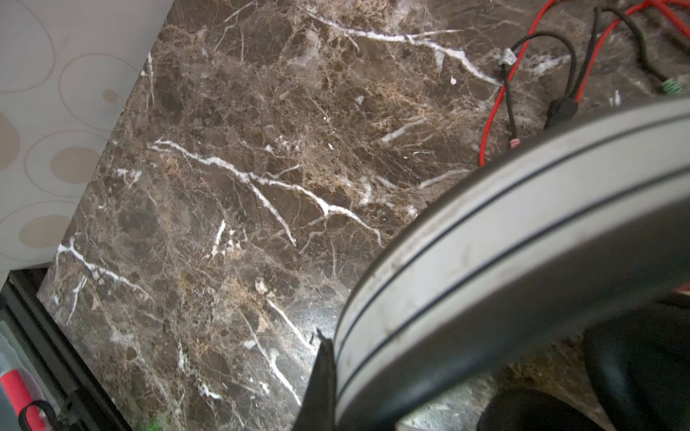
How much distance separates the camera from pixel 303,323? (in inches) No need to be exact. Roughly 9 inches
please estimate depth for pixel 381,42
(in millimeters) Roughly 231 millimeters
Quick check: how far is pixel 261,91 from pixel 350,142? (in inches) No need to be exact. Roughly 5 inches
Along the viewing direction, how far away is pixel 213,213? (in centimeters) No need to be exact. Roughly 27 centimeters
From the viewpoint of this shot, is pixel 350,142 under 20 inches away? Yes
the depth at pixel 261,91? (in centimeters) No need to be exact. Roughly 26 centimeters
